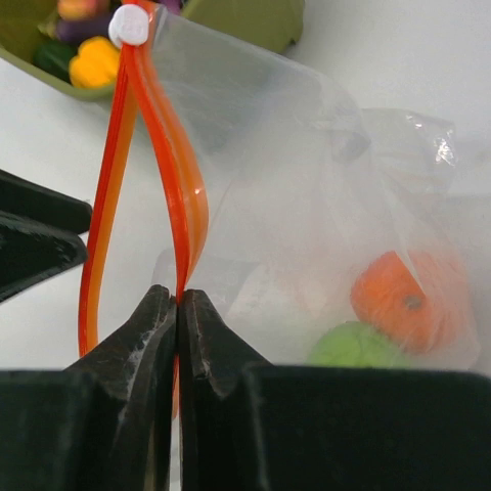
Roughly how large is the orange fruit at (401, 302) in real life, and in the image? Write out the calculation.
Real size ≈ 8.9 cm
Endpoints: (351, 302), (470, 302)
Size in pixels = 470 - 351 = 119 px
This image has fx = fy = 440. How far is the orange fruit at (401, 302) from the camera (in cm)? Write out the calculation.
Distance = focal length × real size / size in pixels = 440 × 8.9 / 119 = 32.9 cm
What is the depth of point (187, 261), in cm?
13.1
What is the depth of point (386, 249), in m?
0.35
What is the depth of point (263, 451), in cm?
3.3
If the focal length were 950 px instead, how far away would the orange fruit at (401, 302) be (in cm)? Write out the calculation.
Distance = focal length × real size / size in pixels = 950 × 8.9 / 119 = 71.1 cm
